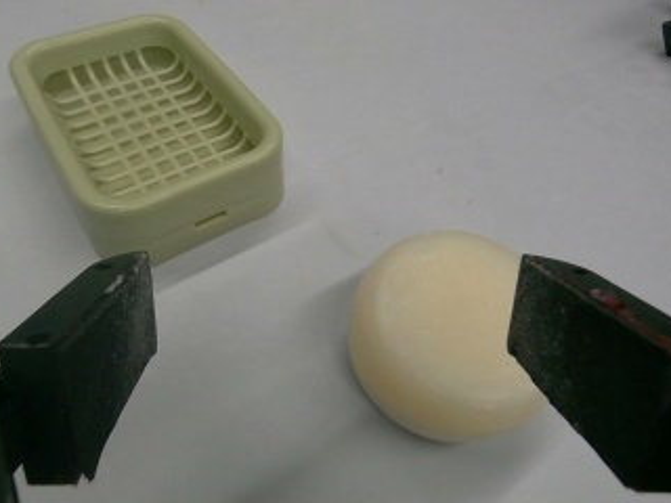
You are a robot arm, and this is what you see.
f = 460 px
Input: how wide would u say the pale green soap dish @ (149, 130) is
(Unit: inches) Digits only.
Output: 3.3
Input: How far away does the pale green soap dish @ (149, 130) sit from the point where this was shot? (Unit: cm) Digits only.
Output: 20.1
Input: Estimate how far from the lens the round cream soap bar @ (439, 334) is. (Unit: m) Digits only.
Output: 0.135
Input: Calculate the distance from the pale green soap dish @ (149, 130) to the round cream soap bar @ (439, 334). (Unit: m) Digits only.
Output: 0.147
